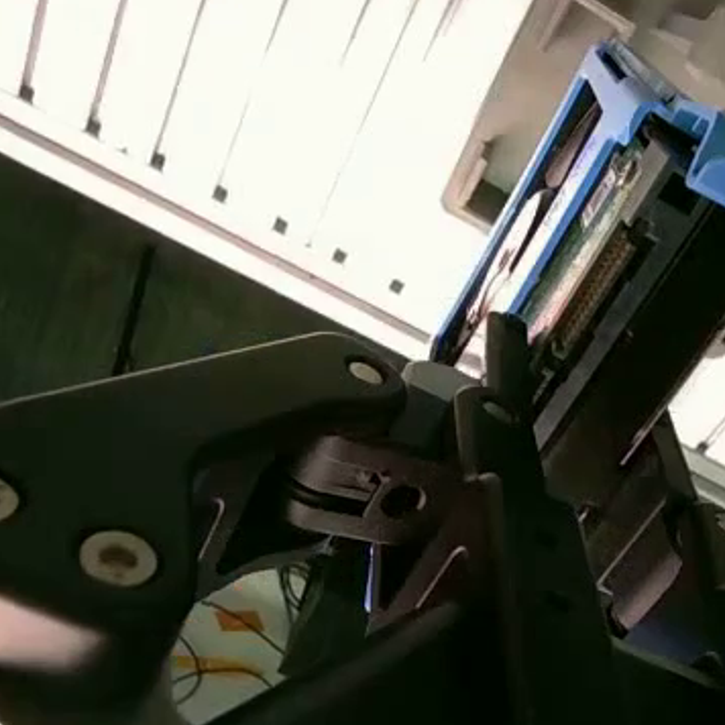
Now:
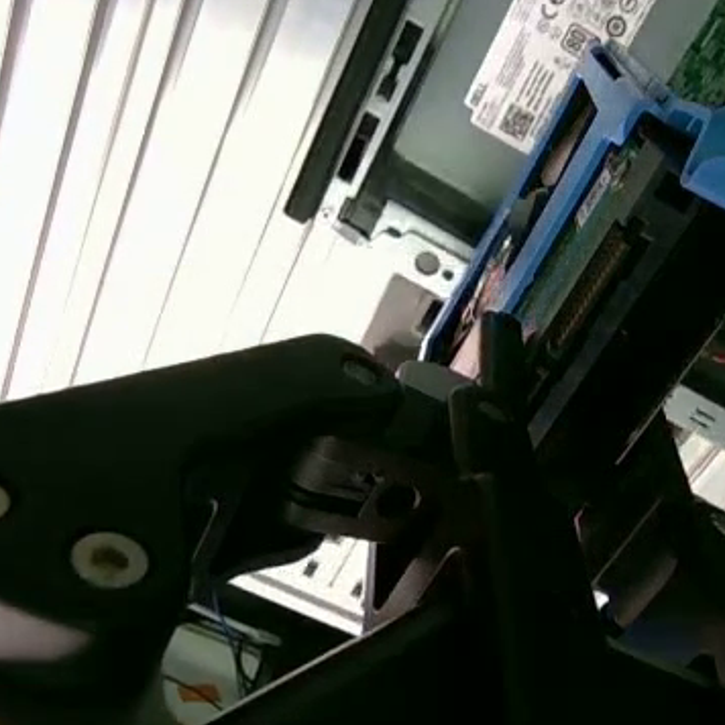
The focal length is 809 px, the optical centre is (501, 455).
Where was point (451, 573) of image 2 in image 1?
on the gripper
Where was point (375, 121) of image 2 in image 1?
out of view
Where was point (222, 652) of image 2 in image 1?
[267, 573]
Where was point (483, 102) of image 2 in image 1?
out of view
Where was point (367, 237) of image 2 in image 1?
out of view
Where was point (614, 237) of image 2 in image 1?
moved
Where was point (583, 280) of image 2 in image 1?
moved
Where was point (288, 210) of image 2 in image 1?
out of view
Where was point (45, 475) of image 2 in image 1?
on the gripper
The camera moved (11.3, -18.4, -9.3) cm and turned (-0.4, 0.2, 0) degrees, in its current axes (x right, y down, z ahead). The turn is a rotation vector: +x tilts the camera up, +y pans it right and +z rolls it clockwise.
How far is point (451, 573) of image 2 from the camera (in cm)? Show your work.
Match in image 1: it moves with the camera, so can't triangulate
Estimated depth ≈ 9.3 cm
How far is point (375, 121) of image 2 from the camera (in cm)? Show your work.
Match in image 1: out of view, so can't triangulate
Estimated depth ≈ 28.7 cm
